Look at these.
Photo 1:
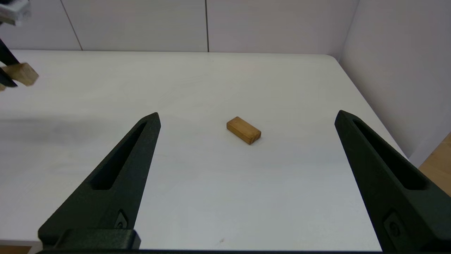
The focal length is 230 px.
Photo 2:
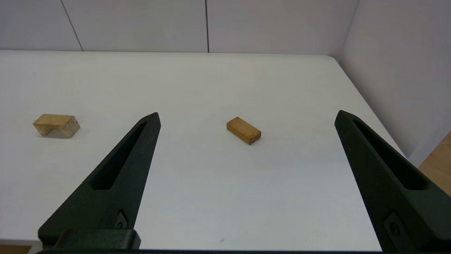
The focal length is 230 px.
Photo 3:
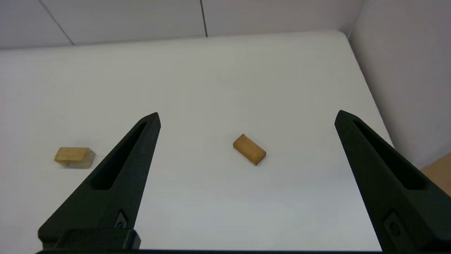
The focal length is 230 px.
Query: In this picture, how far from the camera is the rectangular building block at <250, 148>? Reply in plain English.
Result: Depth: 43.6cm.
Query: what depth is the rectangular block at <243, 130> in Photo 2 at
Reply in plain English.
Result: Close to 39.6cm.
